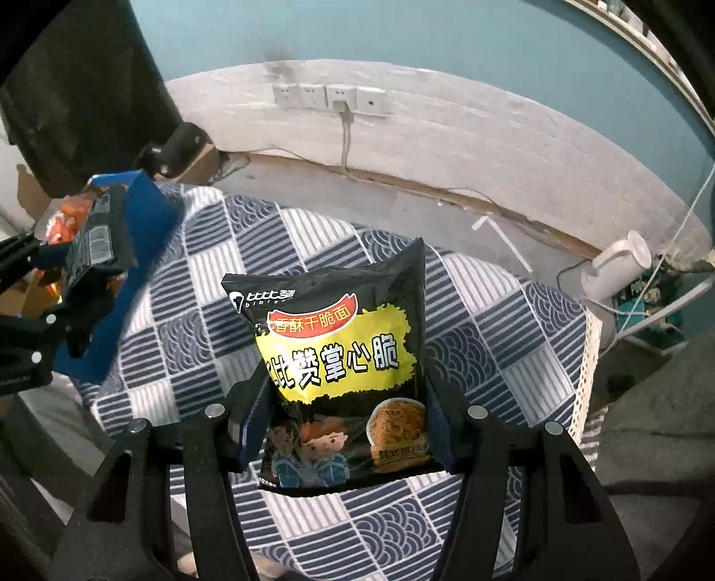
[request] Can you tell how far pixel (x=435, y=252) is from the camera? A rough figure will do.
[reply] 30 centimetres
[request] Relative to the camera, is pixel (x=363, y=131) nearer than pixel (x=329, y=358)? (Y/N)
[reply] N
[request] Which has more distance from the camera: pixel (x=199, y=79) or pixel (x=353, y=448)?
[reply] Pixel (x=199, y=79)
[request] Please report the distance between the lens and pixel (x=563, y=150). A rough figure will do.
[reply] 46 centimetres
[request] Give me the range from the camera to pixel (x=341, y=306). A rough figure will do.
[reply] 9 centimetres
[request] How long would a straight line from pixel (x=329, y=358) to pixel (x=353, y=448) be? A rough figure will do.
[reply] 3 centimetres
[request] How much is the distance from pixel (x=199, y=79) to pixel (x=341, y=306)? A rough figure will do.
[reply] 101 centimetres
